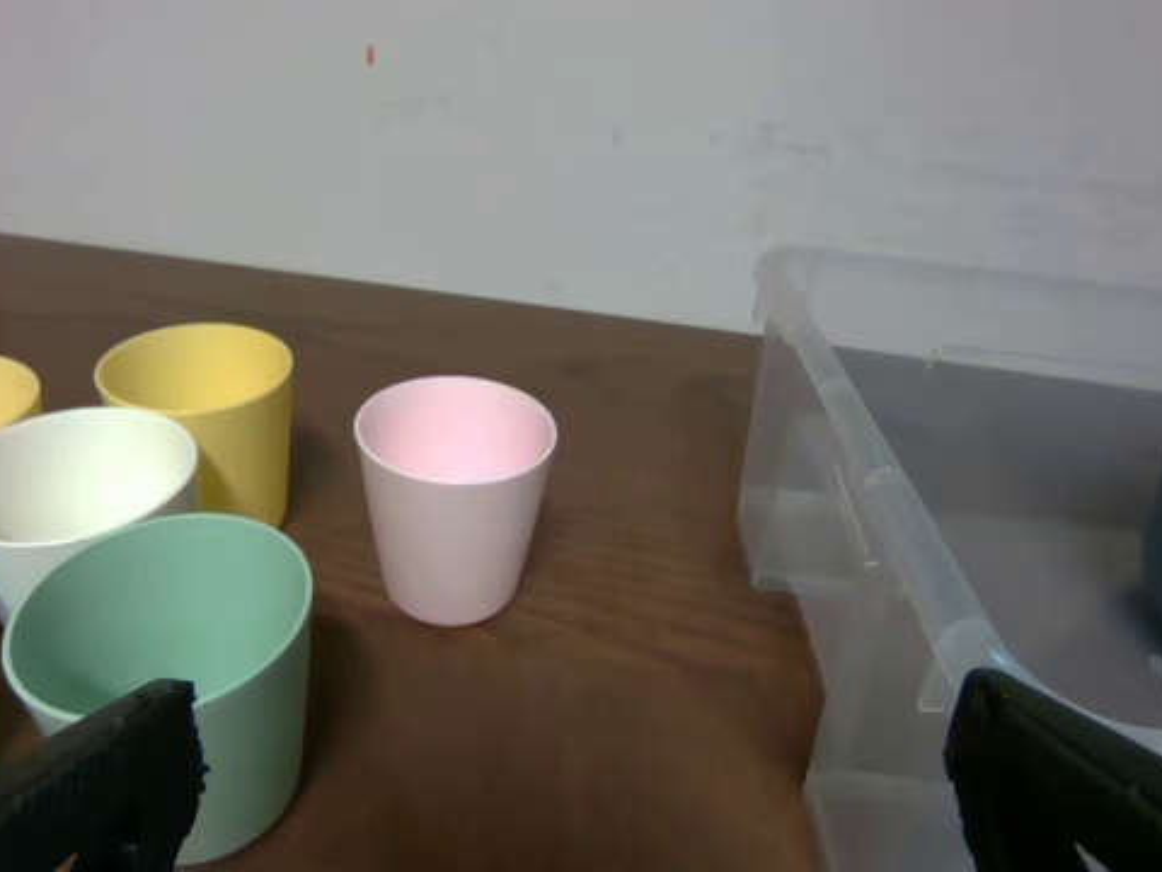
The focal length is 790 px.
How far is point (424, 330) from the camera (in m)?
0.568
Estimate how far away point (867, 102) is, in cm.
51.7
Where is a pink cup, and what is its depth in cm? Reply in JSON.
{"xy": [453, 434], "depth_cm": 34.2}
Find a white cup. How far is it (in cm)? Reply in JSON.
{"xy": [83, 471], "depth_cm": 29.1}
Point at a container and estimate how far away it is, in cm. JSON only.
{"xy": [981, 396], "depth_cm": 38.7}
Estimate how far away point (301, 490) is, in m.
0.399
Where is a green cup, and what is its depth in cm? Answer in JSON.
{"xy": [175, 601], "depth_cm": 25.4}
